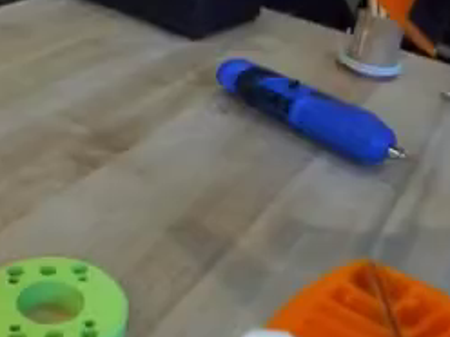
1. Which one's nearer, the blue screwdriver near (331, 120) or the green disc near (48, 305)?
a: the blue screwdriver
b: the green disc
b: the green disc
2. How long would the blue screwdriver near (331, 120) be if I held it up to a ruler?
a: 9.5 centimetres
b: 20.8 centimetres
b: 20.8 centimetres
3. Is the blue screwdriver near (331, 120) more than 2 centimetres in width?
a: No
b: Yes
b: Yes
